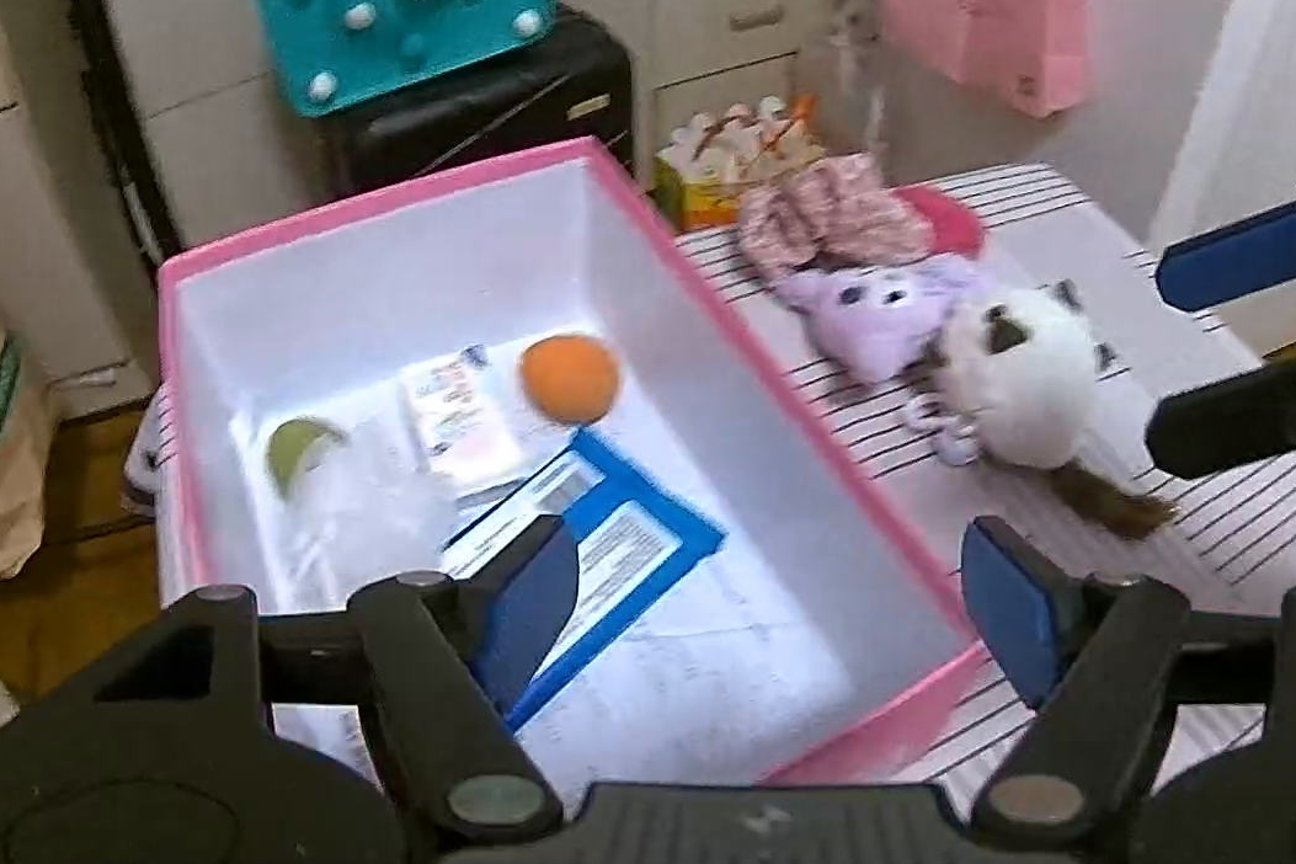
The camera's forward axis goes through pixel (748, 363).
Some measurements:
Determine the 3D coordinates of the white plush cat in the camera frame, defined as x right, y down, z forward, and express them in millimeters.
(119, 29, 391)
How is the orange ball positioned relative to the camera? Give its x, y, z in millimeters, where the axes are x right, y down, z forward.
(-84, 25, 401)
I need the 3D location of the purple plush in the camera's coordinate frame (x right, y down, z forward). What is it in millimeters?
(58, -6, 436)
